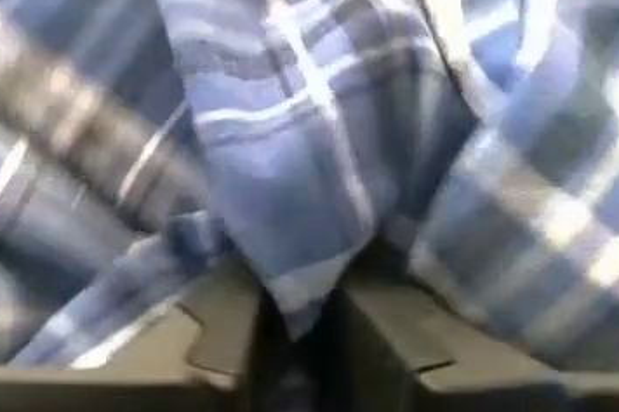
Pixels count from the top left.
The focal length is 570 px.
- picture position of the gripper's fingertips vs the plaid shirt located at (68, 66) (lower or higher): lower
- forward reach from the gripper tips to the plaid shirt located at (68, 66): 1.4 cm
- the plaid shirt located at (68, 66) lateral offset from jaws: 4.2 cm to the left
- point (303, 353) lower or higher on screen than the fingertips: lower
